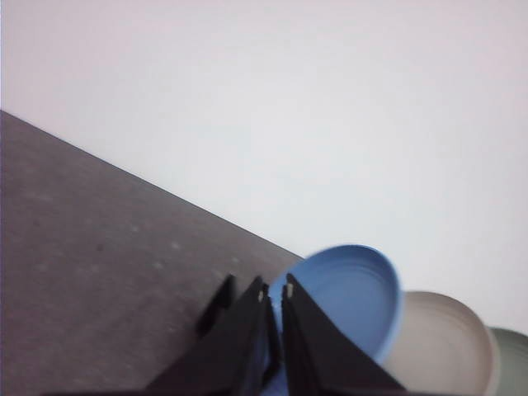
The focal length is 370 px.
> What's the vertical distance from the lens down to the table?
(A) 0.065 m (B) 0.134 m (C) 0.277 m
C
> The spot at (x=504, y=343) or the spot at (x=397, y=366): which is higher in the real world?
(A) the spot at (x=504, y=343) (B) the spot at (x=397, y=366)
A
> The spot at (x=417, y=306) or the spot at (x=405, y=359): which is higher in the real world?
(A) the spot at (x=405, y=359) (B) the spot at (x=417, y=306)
B
